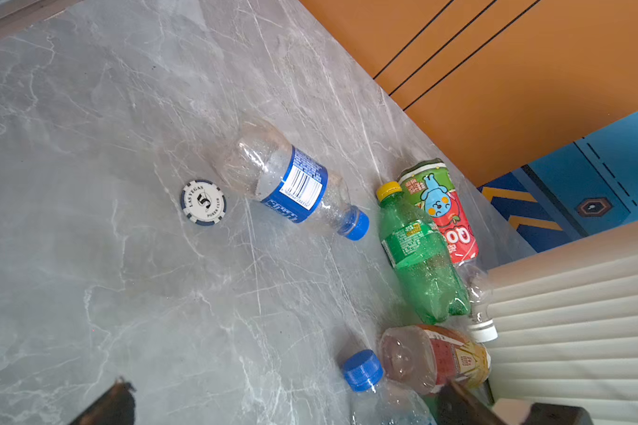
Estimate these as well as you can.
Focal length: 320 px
Query: If the rule is 'grab the blue-labelled bottle @ (262,167) unless it is closer to the camera than the yellow cap @ (390,187)', should the blue-labelled bottle @ (262,167) be grabbed?
Options: no | yes
Result: no
Query: Would shifting the blue-labelled bottle @ (262,167) to the right, in the camera's view, reduce its clearance from the yellow cap @ (390,187)?
Options: yes | no
Result: yes
Query: If a zoomed-in crop is centered on the blue-labelled bottle @ (262,167) and I want it on the yellow cap @ (390,187) instead, which way do I slide the crop, right or left?
Options: left | right
Result: right
